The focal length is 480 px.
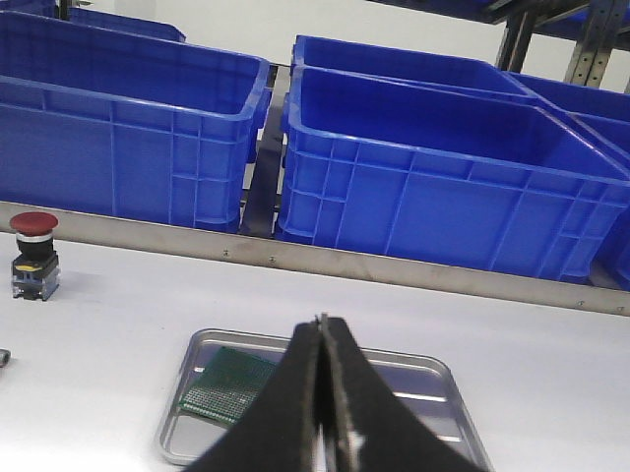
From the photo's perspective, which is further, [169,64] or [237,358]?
[169,64]

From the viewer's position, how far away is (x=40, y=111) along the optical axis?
0.514m

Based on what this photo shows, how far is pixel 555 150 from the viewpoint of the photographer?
2.484 feet

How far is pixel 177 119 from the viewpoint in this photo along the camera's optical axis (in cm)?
51.8

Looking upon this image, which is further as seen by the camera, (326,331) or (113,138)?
(113,138)

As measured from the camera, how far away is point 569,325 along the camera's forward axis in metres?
0.586

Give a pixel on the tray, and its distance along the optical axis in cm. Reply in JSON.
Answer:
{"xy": [433, 378], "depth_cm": 44.6}

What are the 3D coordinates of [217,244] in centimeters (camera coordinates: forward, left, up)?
(58.8, 11.5, -2.4)

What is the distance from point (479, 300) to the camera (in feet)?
1.995

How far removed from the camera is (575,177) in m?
0.549

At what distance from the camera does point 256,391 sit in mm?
390

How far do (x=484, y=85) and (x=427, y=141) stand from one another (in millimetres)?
298

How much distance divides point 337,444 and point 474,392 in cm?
41.1

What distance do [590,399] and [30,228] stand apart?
0.536 metres

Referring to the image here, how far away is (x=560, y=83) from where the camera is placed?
3.536ft

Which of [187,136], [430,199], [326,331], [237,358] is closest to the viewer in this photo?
[326,331]

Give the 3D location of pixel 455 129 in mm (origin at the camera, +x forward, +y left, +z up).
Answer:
(848, -250, 167)

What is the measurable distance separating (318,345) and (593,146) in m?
0.708
